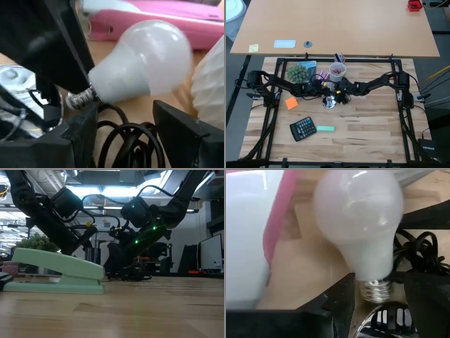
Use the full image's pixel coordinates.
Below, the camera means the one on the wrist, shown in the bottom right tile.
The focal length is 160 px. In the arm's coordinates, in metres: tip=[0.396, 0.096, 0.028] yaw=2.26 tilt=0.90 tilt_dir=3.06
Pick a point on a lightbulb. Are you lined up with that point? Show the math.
Lightbulb: pixel (360, 218)
Spot straight below the gripper: (374, 280)
Error right in the picture ≈ -0.029 m
Error up in the picture ≈ 0.031 m
Picture right, in the arm's axes = (cos(yaw), sin(yaw)) = (cos(2.26), sin(2.26)) = (-0.636, 0.772)
Picture up, in the arm's axes = (-sin(yaw), cos(yaw)) = (-0.772, -0.636)
Move = error right × picture right + error up × picture up = -0.029 × (-0.636, 0.772) + 0.031 × (-0.772, -0.636) = (-0.005, -0.042) m
Target = tip + move = (0.396, 0.096) + (-0.005, -0.042) = (0.391, 0.054) m
Distance to move = √((-0.005)² + (-0.042)²) = 0.042 m
Lined up (within 0.02 m)? 0.042 ≥ 0.02, so no
